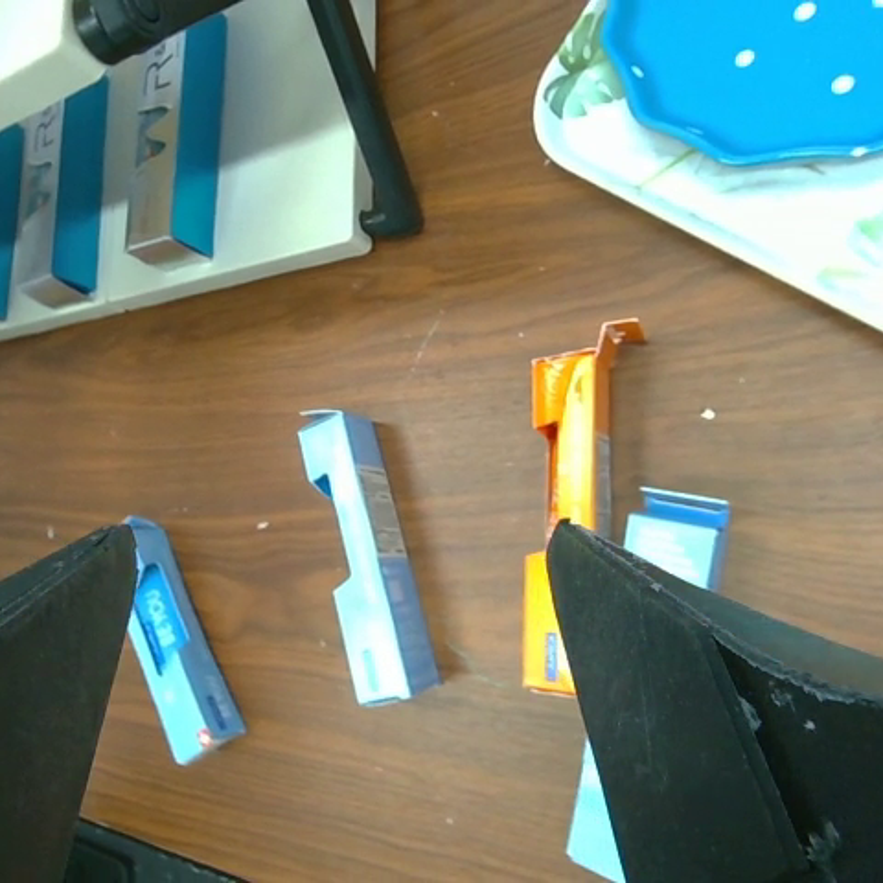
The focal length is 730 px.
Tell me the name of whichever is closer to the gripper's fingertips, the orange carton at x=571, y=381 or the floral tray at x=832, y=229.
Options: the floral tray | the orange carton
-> the orange carton
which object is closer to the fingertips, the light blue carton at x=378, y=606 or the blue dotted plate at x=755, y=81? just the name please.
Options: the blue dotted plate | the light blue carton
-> the light blue carton
